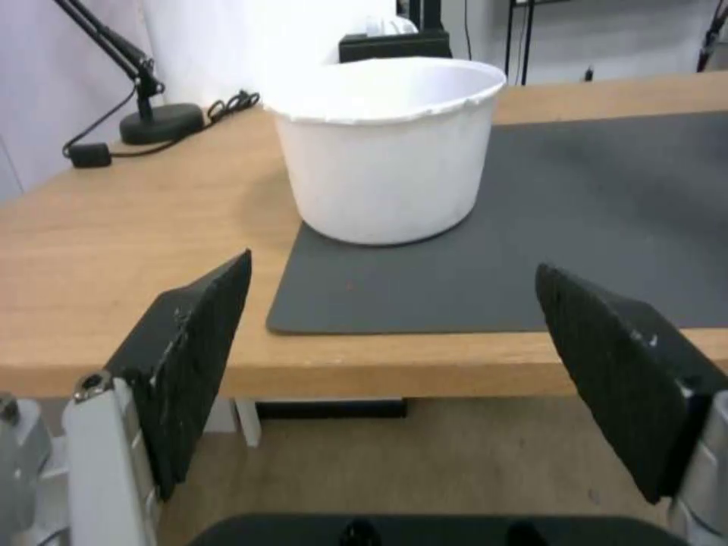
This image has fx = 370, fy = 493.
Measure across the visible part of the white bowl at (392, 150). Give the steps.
Actual size: about 18.2 cm
Edges: (285, 157), (487, 145)
Apparent size = sqrt((487 - 285)^2 + (157 - 145)^2) = 202 px
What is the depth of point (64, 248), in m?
0.395
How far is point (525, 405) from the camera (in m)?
1.194
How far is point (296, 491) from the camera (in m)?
1.037
